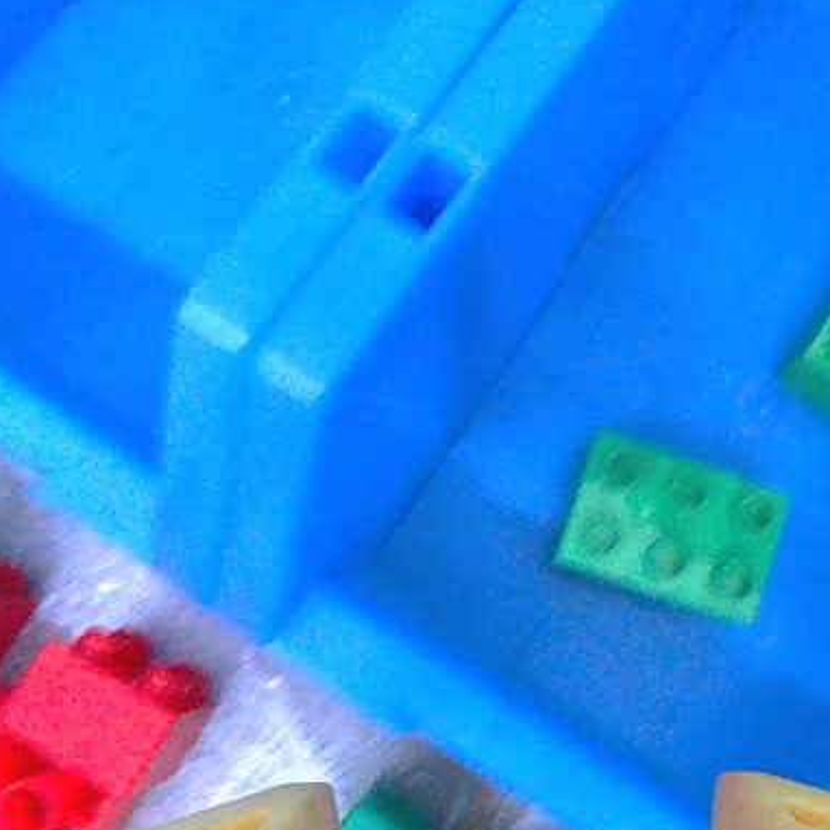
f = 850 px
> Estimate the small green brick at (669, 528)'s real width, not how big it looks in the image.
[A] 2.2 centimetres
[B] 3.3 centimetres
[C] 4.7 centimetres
[B]
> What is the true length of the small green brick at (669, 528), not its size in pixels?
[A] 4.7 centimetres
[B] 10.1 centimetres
[A]
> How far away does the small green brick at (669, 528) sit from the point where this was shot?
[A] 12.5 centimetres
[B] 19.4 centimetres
[B]
